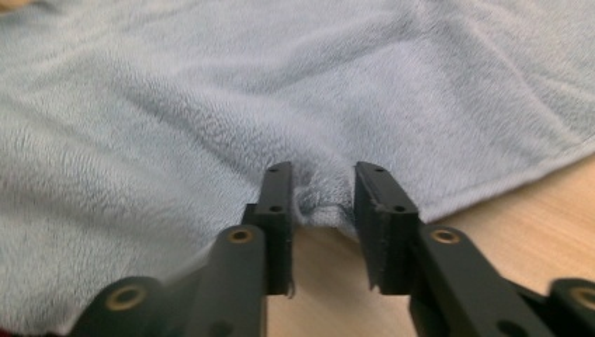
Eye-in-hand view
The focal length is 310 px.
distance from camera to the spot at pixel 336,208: 11.8 centimeters
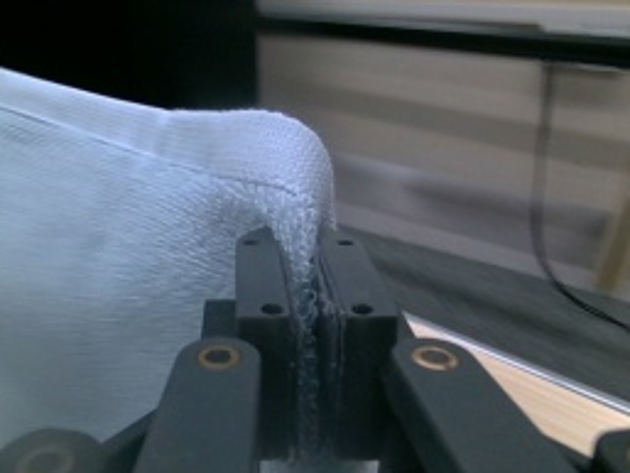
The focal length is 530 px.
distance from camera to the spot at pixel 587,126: 130.4 centimeters
